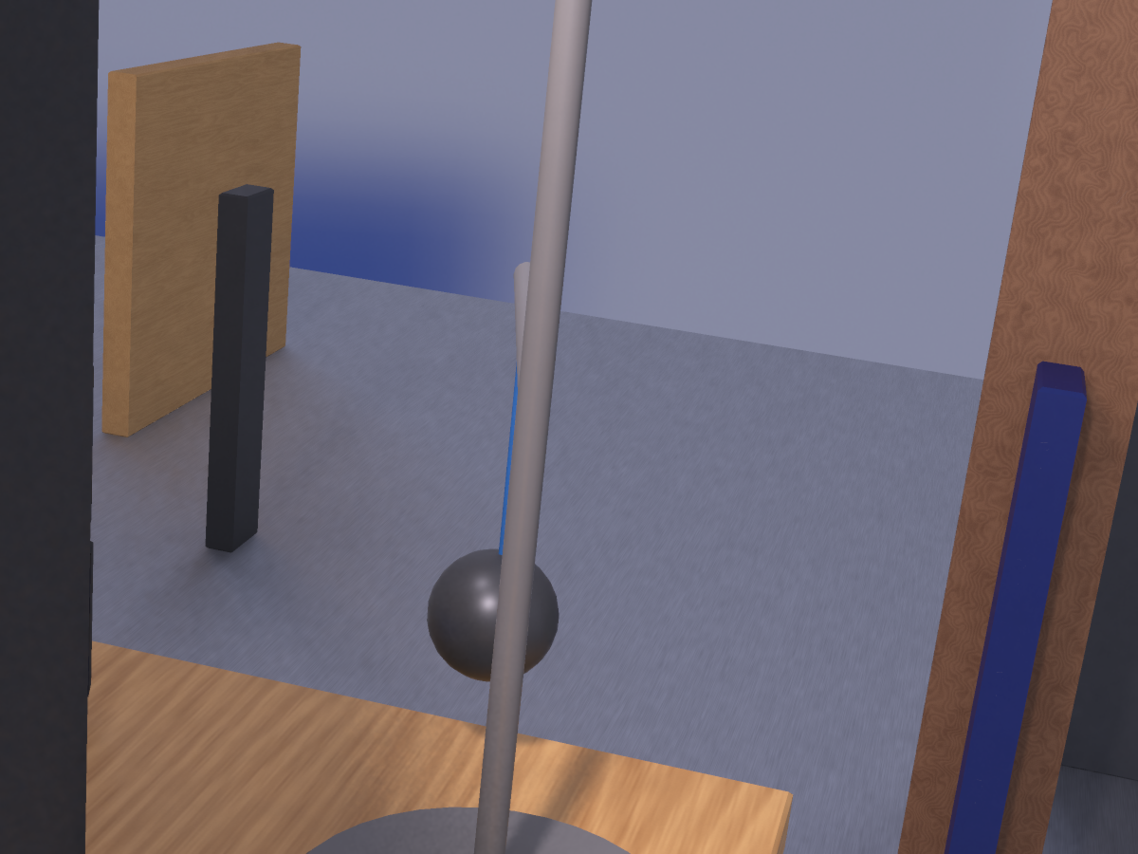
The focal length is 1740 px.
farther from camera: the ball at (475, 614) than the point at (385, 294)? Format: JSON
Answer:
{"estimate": false}
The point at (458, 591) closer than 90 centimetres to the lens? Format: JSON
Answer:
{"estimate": true}
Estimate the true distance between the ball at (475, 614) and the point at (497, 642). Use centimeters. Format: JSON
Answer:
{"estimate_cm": 9.7}
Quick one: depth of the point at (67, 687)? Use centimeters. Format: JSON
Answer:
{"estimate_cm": 49.4}
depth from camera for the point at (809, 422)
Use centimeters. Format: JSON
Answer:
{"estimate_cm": 437.1}
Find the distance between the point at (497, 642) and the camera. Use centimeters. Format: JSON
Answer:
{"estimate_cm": 58.4}
